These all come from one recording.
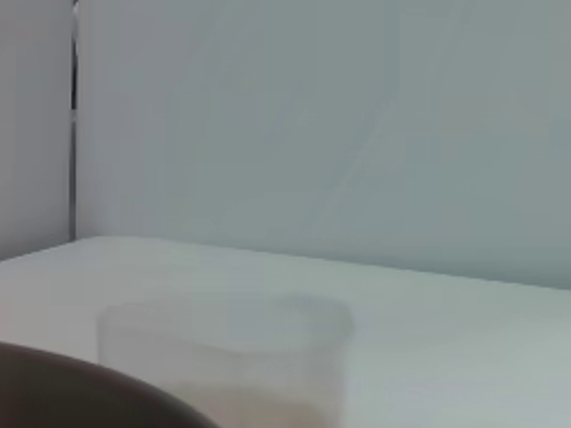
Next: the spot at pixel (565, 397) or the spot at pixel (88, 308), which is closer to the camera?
The spot at pixel (565, 397)
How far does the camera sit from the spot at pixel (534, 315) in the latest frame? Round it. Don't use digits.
Seventy centimetres
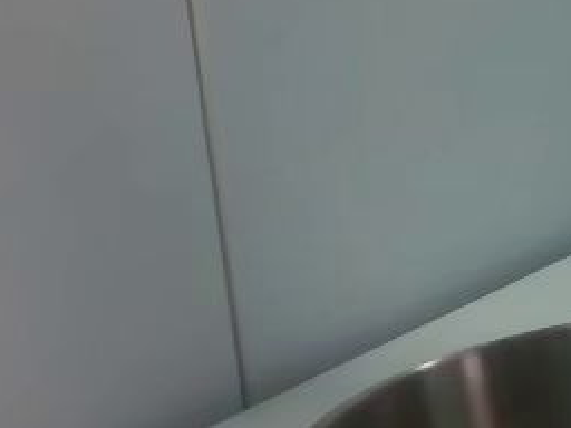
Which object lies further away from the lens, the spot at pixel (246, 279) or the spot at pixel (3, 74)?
The spot at pixel (246, 279)
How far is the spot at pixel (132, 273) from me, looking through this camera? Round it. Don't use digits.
Sixty-three centimetres
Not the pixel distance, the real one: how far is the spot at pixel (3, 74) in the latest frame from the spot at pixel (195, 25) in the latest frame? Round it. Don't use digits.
Eleven centimetres
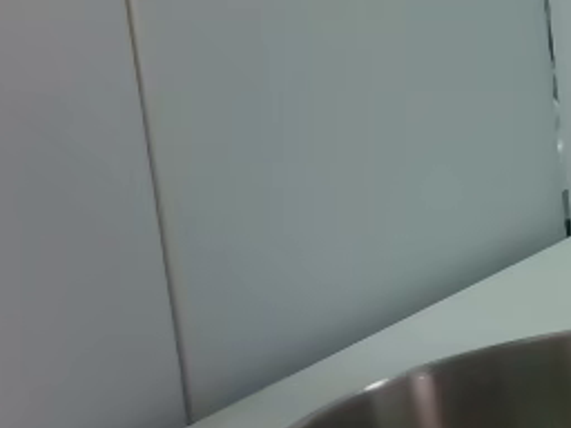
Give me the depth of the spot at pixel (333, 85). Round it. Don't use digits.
Seventy-four centimetres
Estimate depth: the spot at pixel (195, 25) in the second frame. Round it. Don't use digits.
Sixty-five centimetres
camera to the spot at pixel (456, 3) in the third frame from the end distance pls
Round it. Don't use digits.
Seventy-five centimetres
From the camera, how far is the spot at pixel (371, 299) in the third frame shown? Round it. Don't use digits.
Seventy-eight centimetres
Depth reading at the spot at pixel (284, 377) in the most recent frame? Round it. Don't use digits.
Seventy-three centimetres
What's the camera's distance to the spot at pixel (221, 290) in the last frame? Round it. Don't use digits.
Sixty-nine centimetres
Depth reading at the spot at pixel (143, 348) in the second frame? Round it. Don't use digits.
Sixty-four centimetres
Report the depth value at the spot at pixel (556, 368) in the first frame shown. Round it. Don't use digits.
Sixty centimetres
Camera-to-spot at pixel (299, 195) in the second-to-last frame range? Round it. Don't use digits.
Seventy-one centimetres
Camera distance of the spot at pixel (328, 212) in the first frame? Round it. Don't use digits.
Eighty centimetres
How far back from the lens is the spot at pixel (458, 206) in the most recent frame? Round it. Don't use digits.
Eighty-four centimetres
